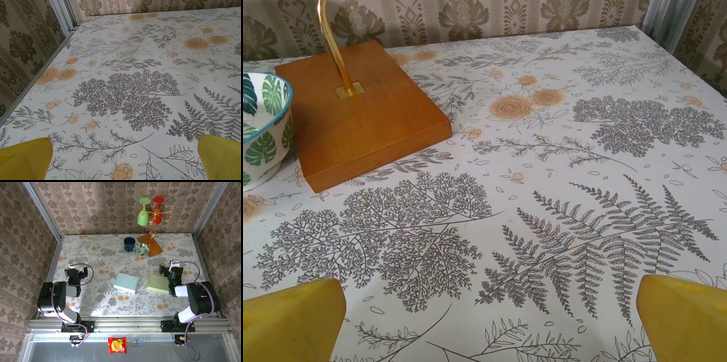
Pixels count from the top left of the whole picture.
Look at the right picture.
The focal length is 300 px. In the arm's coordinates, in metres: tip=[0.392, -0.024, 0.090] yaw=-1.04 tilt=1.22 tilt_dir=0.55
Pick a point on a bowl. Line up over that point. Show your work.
Bowl: pixel (258, 121)
Where the gripper would land: (497, 356)
Error right in the picture ≈ -0.205 m
Error up in the picture ≈ 0.181 m
Picture right, in the arm's axes = (cos(yaw), sin(yaw)) = (cos(-1.04), sin(-1.04)) = (0.506, -0.862)
Picture up, in the arm's axes = (-sin(yaw), cos(yaw)) = (0.862, 0.506)
Move = error right × picture right + error up × picture up = -0.205 × (0.506, -0.862) + 0.181 × (0.862, 0.506) = (0.052, 0.268) m
Target = tip + move = (0.392, -0.024) + (0.052, 0.268) = (0.444, 0.244) m
Length of the move = √(0.052² + 0.268²) = 0.273 m
Lined up already (within 0.02 m)? 0.273 ≥ 0.02, so no
